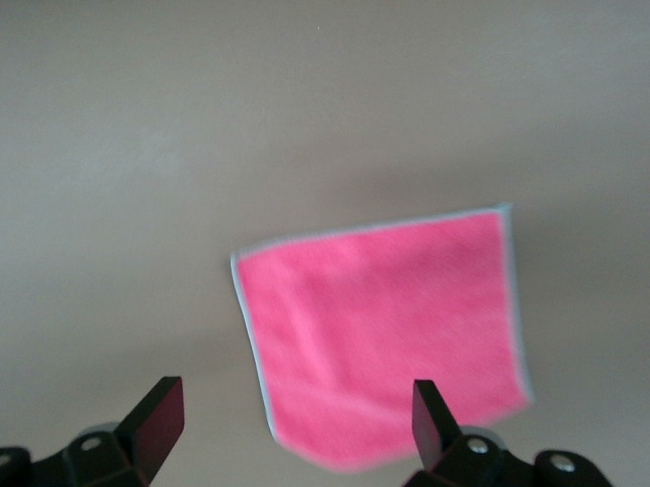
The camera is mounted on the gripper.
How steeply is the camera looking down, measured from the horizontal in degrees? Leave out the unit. 79
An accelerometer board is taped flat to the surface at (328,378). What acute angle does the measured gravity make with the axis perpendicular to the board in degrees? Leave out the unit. 1
